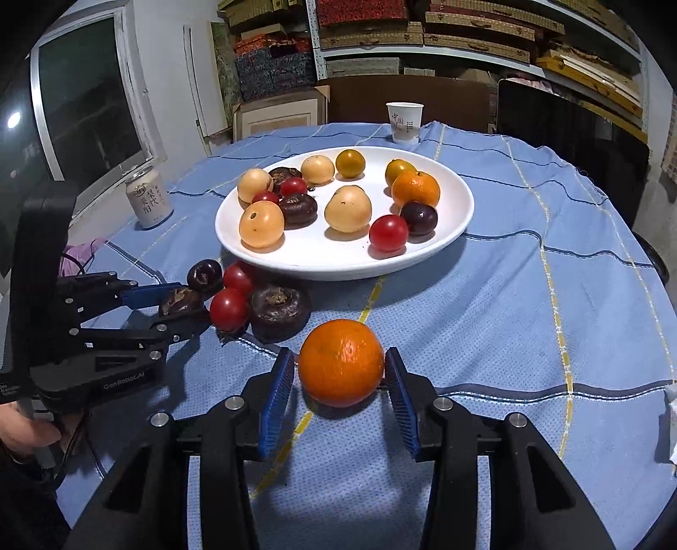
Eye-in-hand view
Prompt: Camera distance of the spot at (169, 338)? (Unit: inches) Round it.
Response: The depth is 5 in.

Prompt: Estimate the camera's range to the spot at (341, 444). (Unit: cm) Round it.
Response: Looks like 12 cm.

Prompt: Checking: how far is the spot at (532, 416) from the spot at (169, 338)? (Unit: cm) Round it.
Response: They're about 22 cm apart.

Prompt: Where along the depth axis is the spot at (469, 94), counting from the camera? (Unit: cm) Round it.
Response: 87 cm or so.

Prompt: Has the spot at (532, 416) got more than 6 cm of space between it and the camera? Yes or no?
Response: yes

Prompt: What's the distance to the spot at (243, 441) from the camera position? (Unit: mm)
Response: Its depth is about 60 mm.

